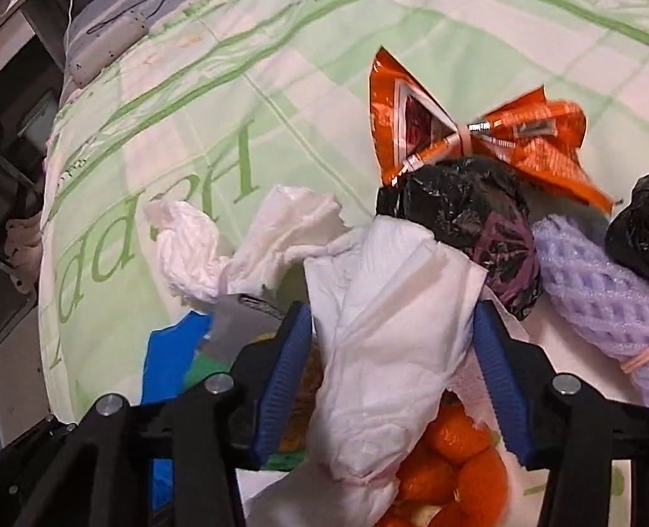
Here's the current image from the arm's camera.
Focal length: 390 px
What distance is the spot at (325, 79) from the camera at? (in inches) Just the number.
11.8
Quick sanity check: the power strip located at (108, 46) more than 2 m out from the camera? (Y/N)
N.
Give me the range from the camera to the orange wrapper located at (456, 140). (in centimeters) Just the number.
17.5
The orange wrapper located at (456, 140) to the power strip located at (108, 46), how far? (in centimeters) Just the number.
82.5
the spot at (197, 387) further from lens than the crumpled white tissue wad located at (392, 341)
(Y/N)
N.
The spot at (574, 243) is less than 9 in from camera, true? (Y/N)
Y.
